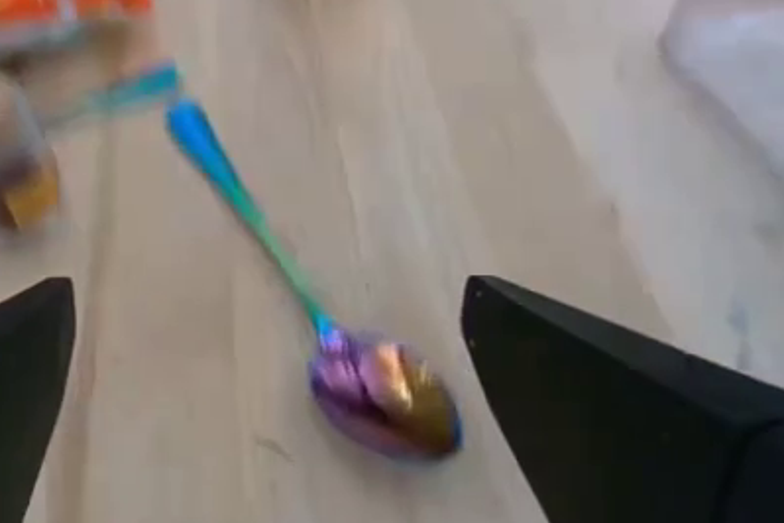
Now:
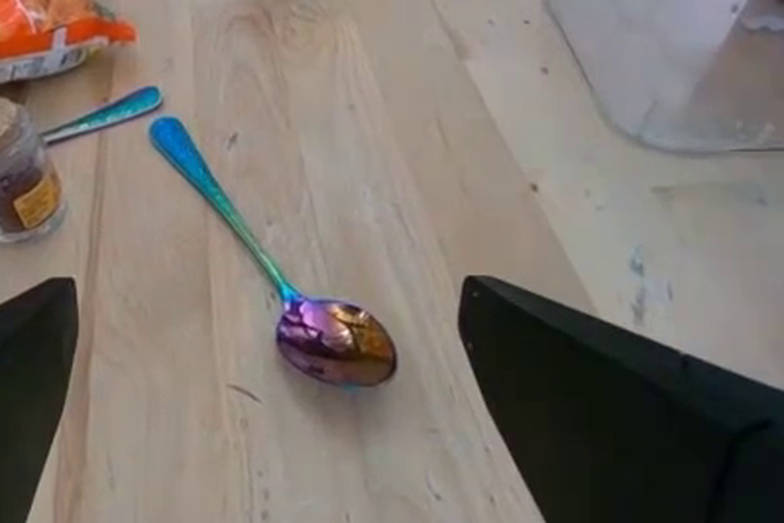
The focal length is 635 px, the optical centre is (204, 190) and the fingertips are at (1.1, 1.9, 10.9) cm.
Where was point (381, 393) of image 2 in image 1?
[441, 471]
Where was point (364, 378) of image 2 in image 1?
[420, 448]
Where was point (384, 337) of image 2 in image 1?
[445, 398]
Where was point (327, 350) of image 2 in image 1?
[375, 407]
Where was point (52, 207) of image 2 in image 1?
[50, 206]
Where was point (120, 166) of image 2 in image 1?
[131, 159]
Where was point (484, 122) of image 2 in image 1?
[555, 133]
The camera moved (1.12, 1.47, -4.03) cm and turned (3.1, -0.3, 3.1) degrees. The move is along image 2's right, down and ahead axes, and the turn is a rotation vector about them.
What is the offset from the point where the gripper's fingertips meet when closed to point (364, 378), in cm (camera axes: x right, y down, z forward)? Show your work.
In image 1: (420, 448)
Lens distortion: small
Corrected for the turn = (420, 448) rotated by (-3.1, 0.3, -3.1) degrees = (444, 477)
Disparity in y = 477 - 378 = 99 px
Pixels from centre = 477 - 190 = 287 px
Depth = (focal length · move down - pixels from centre · move ahead) / disparity = (635 · 1.47 - 287 · (-4.03)) / 99 = (933.45 - (-1156.61)) / 99 = 2090.06 / 99 = 21.1 cm
Right of the camera = (x - centre x) · depth / focal length = (364 - 204) · 21.1 / 635 = 5.3 cm
Down from the camera = (y - centre y) · depth / focal length = (378 - 190) · 21.1 / 635 = 6.2 cm
Offset = (right, down, depth) - fingertips = (5.3, 6.2, 21.1) - (1.1, 1.9, 10.9) = (4.2, 4.3, 10.2) cm
Between the fingers? no
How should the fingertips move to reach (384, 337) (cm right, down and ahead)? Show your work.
In image 1: (445, 398)
Lens distortion: small
Corrected for the turn = (445, 398) rotated by (-3.1, 0.3, -3.1) degrees = (466, 423)
Disparity in y = 423 - 337 = 86 px
Pixels from centre = 423 - 190 = 233 px
Depth = (focal length · move down - pixels from centre · move ahead) / disparity = (635 · 1.47 - 233 · (-4.03)) / 86 = (933.45 - (-938.99)) / 86 = 1872.44 / 86 = 21.8 cm
Right of the camera = (x - centre x) · depth / focal length = (384 - 204) · 21.8 / 635 = 6.2 cm
Down from the camera = (y - centre y) · depth / focal length = (337 - 190) · 21.8 / 635 = 5.0 cm
Offset = (right, down, depth) - fingertips = (6.2, 5.0, 21.8) - (1.1, 1.9, 10.9) = (5.1, 3.1, 10.9) cm
Between the fingers? no
